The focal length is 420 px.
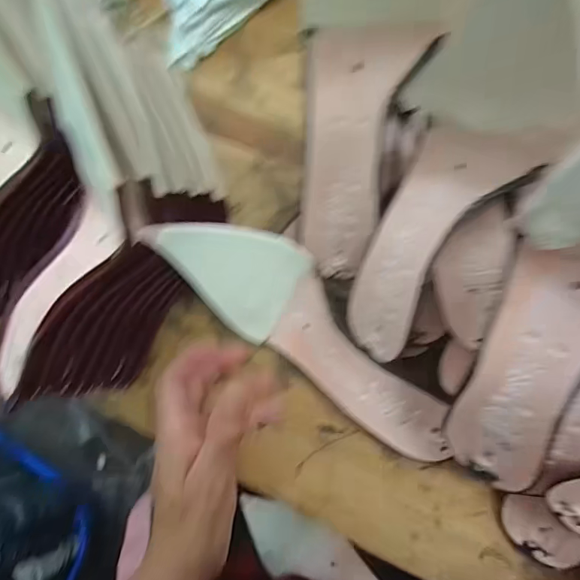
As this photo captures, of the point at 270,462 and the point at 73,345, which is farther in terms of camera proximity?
the point at 270,462

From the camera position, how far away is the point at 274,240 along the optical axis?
0.907ft

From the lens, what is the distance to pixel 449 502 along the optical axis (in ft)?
0.947

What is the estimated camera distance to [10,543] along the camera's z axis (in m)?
0.770

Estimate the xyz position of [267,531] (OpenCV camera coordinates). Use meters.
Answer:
(-0.021, 0.223, 0.387)

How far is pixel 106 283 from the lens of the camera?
25.2cm

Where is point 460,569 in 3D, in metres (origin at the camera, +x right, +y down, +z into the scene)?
(0.115, 0.188, 0.283)

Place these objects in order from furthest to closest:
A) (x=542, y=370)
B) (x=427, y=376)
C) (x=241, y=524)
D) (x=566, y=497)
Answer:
(x=241, y=524) > (x=427, y=376) > (x=566, y=497) > (x=542, y=370)

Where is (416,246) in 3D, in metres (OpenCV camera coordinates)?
(0.071, -0.024, 0.234)

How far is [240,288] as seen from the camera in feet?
0.943

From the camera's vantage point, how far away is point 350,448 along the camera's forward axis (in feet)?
0.993

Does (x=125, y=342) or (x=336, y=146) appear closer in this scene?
(x=336, y=146)

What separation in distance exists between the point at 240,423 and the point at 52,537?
906 mm

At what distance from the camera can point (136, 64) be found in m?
0.219

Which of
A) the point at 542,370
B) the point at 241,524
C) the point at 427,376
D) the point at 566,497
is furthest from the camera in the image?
the point at 241,524

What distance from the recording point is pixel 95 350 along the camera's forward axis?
0.904 ft

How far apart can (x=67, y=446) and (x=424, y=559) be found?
0.971 m

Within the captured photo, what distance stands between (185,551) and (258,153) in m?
0.278

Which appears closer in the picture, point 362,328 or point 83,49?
point 83,49

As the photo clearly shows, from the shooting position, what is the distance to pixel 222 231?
10.36 inches

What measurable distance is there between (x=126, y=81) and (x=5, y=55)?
0.066 meters

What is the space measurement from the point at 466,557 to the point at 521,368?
0.172 metres

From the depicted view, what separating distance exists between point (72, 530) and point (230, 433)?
908mm
